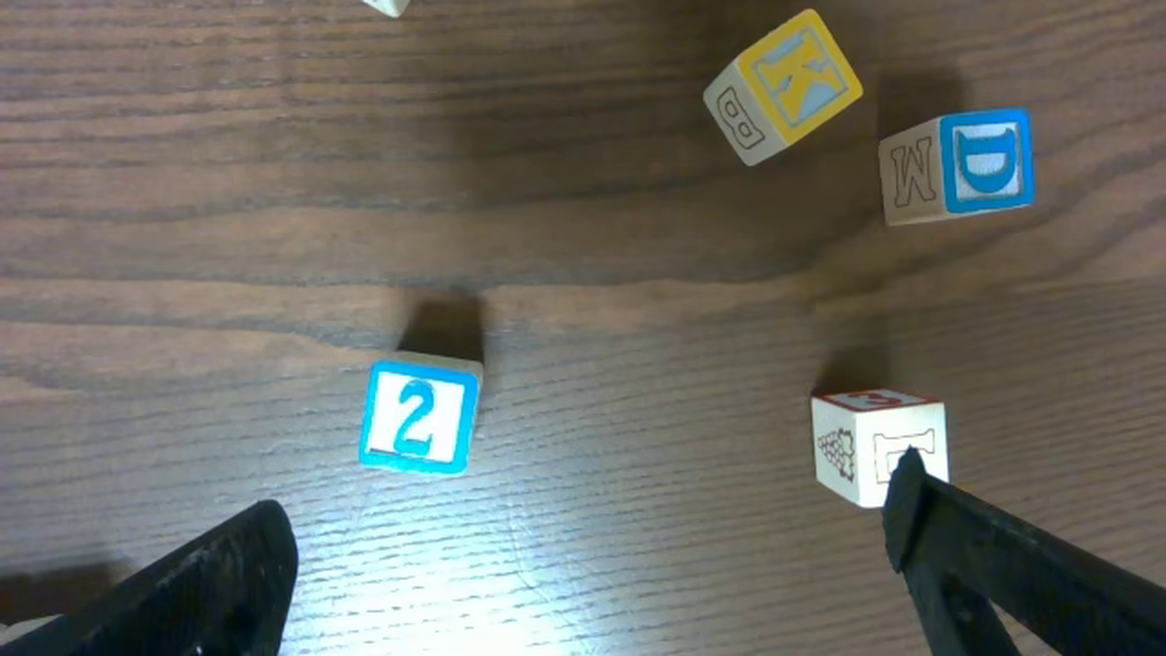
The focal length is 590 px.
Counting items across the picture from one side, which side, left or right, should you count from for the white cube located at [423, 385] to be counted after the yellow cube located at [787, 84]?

right

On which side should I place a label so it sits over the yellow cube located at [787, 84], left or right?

right

